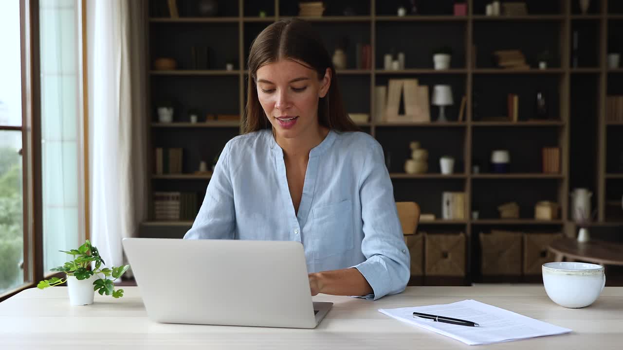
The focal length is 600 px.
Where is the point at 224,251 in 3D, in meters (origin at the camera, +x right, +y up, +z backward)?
(-0.15, -0.13, -1.01)

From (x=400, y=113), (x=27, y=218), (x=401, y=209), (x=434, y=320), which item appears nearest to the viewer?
(x=434, y=320)

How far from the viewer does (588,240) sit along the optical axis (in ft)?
12.1

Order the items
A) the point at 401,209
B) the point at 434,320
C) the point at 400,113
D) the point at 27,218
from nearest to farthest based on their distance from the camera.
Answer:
the point at 434,320, the point at 401,209, the point at 27,218, the point at 400,113

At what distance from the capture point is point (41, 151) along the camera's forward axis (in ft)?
10.8

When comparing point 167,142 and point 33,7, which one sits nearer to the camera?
point 33,7

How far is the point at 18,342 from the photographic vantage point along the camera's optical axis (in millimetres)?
998

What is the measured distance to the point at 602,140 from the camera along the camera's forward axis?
14.9 feet

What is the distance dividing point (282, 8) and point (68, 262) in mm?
3868

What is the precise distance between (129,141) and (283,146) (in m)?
2.84

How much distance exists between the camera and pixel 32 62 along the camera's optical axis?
3.19m

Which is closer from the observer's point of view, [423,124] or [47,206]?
[47,206]

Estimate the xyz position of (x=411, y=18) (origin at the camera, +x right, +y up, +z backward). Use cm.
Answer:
(77, 121, -462)

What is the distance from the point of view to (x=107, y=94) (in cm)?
416

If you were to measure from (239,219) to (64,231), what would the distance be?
240cm

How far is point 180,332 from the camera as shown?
1039 mm

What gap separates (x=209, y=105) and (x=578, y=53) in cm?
301

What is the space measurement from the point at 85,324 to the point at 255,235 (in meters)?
0.64

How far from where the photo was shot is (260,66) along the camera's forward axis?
5.20 feet

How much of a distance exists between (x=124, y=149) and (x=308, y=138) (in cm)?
289

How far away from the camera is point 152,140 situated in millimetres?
4953

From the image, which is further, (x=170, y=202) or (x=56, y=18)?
(x=170, y=202)

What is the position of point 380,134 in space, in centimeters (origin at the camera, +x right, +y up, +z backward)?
(57, 33, -495)
